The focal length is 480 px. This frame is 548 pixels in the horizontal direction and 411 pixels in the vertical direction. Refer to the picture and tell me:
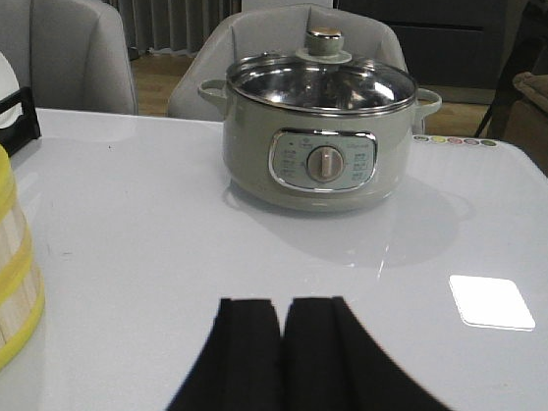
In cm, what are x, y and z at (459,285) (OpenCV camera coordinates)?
(18.7, 8.1, 49.1)

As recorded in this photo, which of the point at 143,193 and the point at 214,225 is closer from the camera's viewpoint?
the point at 214,225

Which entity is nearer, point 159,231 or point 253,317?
point 253,317

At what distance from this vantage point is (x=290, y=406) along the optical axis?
0.270ft

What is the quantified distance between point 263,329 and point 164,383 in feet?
1.007

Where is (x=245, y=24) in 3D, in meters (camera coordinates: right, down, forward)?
(-0.055, -0.347, 0.926)

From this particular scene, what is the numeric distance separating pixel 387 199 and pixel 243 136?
21.2 centimetres

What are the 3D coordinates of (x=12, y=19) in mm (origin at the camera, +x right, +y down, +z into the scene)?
(-500, -356, 933)

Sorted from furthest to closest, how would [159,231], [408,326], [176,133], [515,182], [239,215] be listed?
[176,133] → [515,182] → [239,215] → [159,231] → [408,326]

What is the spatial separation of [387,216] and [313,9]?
1.715 ft

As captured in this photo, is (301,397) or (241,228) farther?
(241,228)

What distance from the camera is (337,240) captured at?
0.547m

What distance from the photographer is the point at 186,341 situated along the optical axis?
1.350 ft

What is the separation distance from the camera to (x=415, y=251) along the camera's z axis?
53.9cm

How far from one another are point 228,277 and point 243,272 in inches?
0.64

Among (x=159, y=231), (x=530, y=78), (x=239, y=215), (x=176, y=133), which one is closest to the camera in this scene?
(x=159, y=231)

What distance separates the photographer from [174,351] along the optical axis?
0.403 m

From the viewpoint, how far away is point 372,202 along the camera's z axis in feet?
1.916

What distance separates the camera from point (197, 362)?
0.295 feet

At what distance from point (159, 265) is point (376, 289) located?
0.721 ft

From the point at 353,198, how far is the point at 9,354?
0.368 metres

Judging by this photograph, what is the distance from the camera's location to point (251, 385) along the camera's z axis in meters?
0.085

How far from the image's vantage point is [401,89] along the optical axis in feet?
1.888
